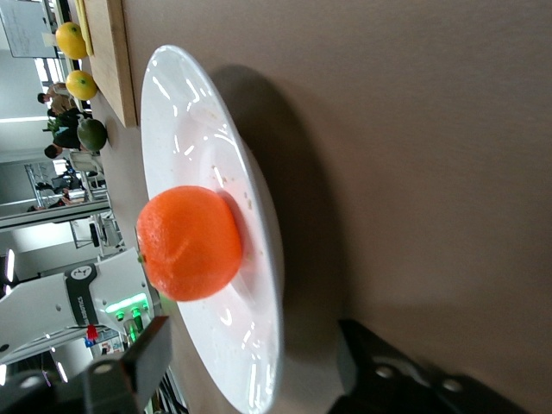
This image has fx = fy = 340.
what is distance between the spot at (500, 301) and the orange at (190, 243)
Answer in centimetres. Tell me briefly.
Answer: Around 14.3 centimeters, point to point.
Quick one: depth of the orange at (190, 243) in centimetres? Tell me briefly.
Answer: Roughly 18.2 centimeters from the viewpoint.
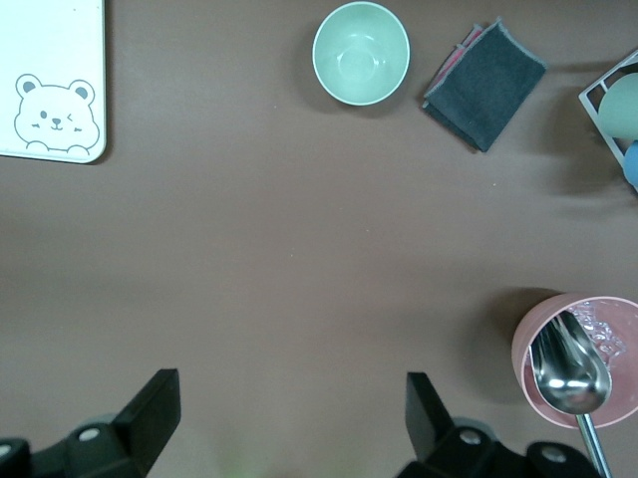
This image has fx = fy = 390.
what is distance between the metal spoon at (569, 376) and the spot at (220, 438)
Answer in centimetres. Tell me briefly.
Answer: Around 53.7 centimeters, point to point.
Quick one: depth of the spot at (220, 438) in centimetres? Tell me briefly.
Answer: Roughly 62.6 centimeters from the viewpoint.
